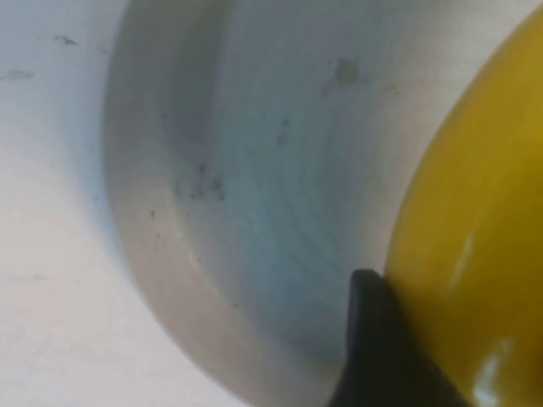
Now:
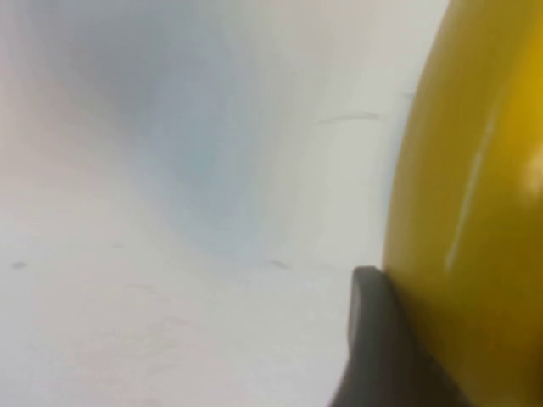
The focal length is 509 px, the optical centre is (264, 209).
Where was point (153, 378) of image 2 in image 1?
out of view
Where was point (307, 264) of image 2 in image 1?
[25, 277]
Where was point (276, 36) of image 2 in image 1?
out of view
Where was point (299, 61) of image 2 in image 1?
out of view
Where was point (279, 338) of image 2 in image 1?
[15, 364]
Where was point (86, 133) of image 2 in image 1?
out of view
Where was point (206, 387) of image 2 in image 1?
out of view
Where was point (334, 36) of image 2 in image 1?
out of view
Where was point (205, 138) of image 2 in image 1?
out of view
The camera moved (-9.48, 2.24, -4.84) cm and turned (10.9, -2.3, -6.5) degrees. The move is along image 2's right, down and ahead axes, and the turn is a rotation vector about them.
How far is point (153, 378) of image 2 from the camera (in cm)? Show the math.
Same point in image 1: out of view, so can't triangulate
Depth ≈ 22.6 cm
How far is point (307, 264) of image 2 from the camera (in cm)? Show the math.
Same point in image 1: (25, 277)
Lens distortion: small
Without the rotation = (25, 277) rotated by (-10.9, 2.3, 6.5) degrees = (29, 349)
Shift in x = 29 − 307 = -278 px
Pixels from centre = 29 − 264 = -235 px
Depth = (focal length × move right − pixels from centre × move ahead) / shift = (509 × (-9.48) − (-235) × (-4.84)) / (-278) = (-4825.32 − 1137.4) / (-278) = -5962.72 / (-278) = 21.4 cm
